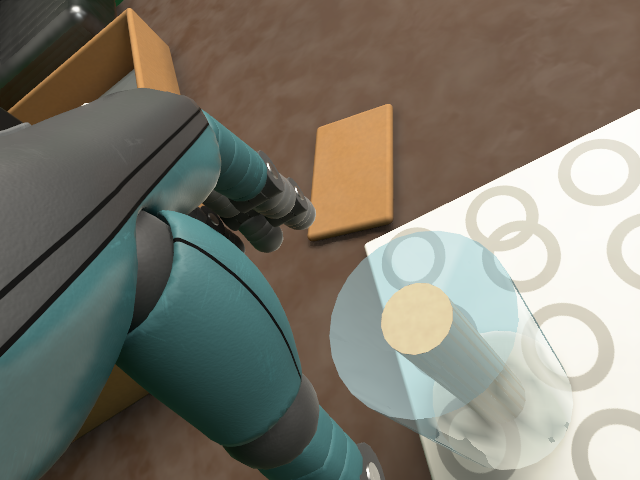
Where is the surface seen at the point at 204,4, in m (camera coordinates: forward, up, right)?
(1.004, 0.440, -0.216)

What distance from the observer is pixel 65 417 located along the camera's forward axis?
0.068 m

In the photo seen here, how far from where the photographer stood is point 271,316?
3.94 inches

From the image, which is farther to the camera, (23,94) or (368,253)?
(23,94)

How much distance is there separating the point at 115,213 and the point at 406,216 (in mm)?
475

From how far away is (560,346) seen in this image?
401mm

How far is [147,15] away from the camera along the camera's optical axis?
3.666 ft

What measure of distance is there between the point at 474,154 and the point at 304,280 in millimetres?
215

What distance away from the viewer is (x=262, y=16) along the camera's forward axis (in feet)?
2.863

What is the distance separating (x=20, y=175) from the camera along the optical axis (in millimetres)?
69

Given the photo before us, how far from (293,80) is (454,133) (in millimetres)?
281

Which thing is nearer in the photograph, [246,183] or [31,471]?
[31,471]

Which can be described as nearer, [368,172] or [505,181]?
[505,181]

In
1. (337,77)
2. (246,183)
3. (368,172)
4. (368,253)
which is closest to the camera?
(246,183)

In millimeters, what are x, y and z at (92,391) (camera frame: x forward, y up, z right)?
(73, -21, -31)

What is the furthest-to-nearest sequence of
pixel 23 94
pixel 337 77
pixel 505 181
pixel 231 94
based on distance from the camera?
pixel 23 94 → pixel 231 94 → pixel 337 77 → pixel 505 181

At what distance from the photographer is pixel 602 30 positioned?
52.4 centimetres

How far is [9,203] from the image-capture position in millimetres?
66

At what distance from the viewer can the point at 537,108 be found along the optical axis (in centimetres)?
52.0

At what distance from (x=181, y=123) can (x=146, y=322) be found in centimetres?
5.0

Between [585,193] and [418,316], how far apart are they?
0.249 m

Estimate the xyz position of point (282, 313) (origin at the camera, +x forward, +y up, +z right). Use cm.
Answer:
(10.5, -1.4, -0.7)

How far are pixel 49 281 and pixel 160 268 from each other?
0.078ft
